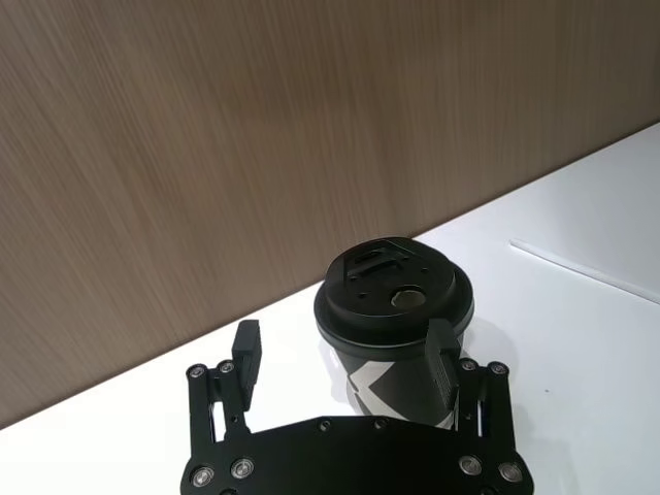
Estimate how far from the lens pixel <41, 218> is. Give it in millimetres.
299
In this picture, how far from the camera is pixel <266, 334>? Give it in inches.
14.8
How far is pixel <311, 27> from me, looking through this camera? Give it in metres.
0.330
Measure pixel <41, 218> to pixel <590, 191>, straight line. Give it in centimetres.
53.3
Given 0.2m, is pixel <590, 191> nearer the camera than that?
no
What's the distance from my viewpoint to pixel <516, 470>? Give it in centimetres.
10.6
